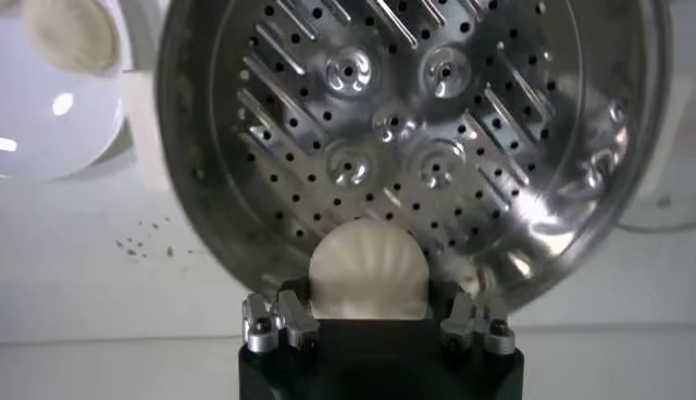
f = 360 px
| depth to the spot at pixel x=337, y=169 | 29.2 centimetres |
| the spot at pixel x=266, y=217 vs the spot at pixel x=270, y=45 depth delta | 5.4 centimetres |
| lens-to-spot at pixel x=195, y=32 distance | 21.7 centimetres |
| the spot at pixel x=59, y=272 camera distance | 50.7 centimetres |
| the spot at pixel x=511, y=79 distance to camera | 26.4 centimetres |
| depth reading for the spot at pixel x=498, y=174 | 29.2 centimetres |
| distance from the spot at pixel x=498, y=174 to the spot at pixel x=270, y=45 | 20.4 centimetres |
